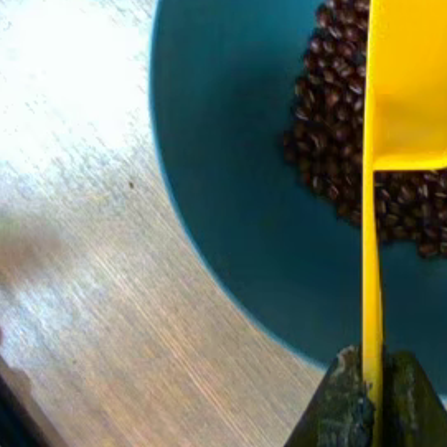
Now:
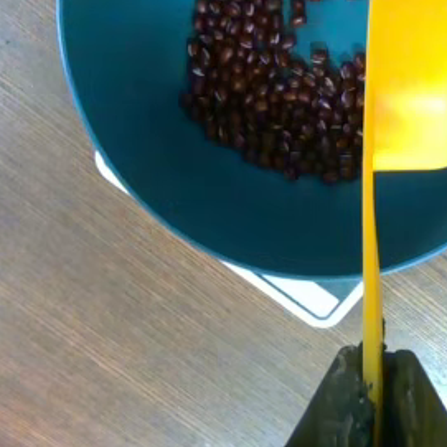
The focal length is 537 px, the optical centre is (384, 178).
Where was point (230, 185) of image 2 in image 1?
[310, 242]
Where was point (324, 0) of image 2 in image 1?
out of view
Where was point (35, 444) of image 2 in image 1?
[134, 441]
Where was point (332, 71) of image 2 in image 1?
hidden
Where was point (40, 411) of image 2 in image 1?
[142, 412]
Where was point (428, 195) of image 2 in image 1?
out of view
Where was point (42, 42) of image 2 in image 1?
hidden
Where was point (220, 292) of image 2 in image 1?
hidden
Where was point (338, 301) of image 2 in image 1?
hidden
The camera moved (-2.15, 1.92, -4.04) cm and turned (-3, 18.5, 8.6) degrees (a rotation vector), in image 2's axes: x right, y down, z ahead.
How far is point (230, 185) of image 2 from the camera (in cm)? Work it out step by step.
Match in image 1: (310, 242)
Lens distortion: small
Corrected for the turn = (310, 242) rotated by (3, -18.5, -8.6) degrees = (130, 244)
Shift in x = 130 − 230 = -100 px
Pixels from centre = 130 − 384 = -254 px
Depth = (focal length × move right − pixels from centre × move ahead) / shift = (537 × (-2.15) − (-254) × (-4.04)) / (-100) = (-1154.55 − 1026.16) / (-100) = -2180.71 / (-100) = 21.8 cm
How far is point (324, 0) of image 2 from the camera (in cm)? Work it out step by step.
Match in image 1: out of view, so can't triangulate
Estimated depth ≈ 23.1 cm
